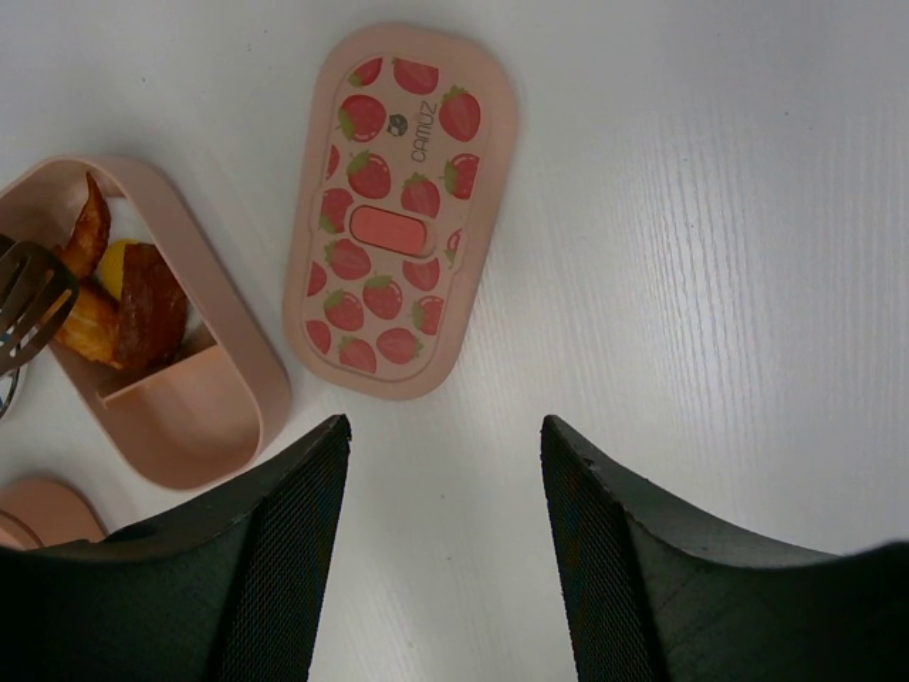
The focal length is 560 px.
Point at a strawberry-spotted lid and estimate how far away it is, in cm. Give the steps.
Position in the image: (415, 117)
Edges: (352, 387), (434, 32)
Apparent size = √((434 − 352)² + (387 − 32)²) = 364 px
Real size ≈ 18.7 cm
Distance from the camera = focal length × real size ÷ apparent size = 560 × 18.7 ÷ 364 = 28.8 cm
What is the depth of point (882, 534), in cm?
29.9
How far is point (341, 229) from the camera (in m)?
0.292
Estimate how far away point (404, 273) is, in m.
0.293
